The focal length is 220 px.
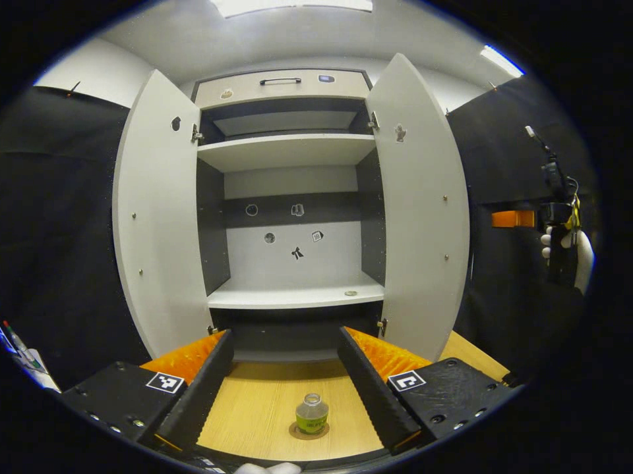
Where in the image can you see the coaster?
(307, 437)

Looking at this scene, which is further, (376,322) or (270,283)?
(270,283)

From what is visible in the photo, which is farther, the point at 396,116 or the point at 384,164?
the point at 384,164

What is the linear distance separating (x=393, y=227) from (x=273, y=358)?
52.8 cm

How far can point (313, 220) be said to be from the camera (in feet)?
2.565

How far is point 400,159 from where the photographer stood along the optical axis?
0.401 meters

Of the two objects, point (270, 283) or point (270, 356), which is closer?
point (270, 356)

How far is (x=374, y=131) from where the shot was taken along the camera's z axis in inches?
19.66

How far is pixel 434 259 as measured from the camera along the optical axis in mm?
324

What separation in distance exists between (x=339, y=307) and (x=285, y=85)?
903mm

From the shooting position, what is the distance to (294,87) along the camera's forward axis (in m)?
0.463

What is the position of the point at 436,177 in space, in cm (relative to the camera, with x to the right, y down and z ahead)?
(19.9, -10.9, 29.4)

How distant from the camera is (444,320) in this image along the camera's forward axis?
0.281 metres

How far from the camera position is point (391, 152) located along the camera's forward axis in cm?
43.3

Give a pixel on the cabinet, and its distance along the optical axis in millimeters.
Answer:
[286, 197], 759 millimeters

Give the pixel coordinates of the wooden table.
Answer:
(260, 408)

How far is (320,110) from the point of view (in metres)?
0.574

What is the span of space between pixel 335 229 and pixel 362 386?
2.367 feet

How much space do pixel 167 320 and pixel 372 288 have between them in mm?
531

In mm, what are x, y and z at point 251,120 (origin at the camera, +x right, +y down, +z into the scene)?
(-205, -450, 596)
